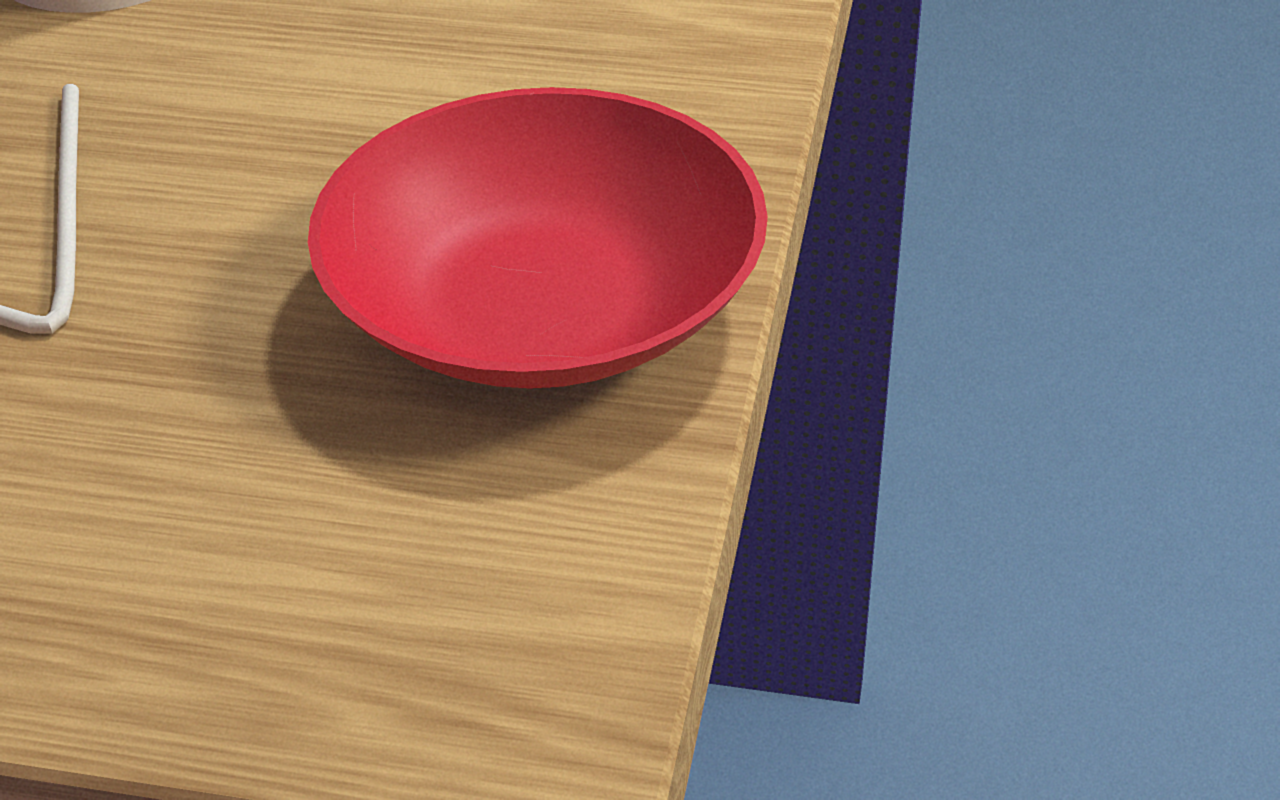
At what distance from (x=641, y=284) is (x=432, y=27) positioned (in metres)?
0.149

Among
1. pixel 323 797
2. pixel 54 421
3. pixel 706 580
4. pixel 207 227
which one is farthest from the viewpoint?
pixel 207 227

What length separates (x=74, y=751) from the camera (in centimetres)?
41.5

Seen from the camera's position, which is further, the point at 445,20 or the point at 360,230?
the point at 445,20

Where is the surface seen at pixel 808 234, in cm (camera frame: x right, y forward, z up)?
(10.1, 116.7, 9.9)

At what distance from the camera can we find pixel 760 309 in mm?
515

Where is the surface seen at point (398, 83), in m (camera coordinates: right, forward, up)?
(-0.074, 0.596, 0.097)

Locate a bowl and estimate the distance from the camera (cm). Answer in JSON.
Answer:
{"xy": [538, 235], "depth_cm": 53.4}

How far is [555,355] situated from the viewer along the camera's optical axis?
0.498 meters

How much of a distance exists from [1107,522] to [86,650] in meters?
1.258

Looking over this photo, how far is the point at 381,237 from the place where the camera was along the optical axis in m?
0.520

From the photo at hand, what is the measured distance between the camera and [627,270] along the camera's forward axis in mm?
522

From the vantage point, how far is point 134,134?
58.0cm

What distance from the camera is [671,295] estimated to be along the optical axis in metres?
0.511

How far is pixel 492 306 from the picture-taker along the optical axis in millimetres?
512

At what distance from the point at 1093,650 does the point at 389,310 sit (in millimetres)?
1091

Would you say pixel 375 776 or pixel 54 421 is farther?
pixel 54 421

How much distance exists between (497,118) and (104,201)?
0.381 feet
